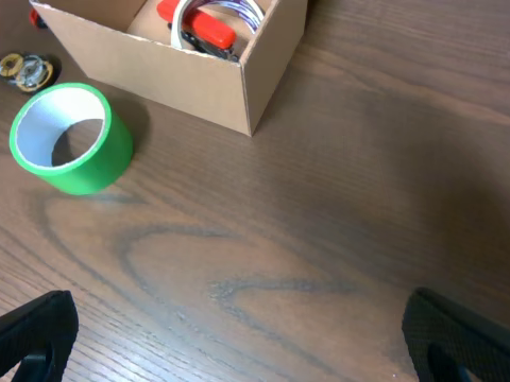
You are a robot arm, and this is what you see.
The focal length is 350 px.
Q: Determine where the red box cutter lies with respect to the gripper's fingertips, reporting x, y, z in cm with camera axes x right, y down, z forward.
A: (-2.4, -18.2, 22.2)
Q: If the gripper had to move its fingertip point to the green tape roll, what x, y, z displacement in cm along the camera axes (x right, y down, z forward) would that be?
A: (-15.6, -11.4, 22.4)
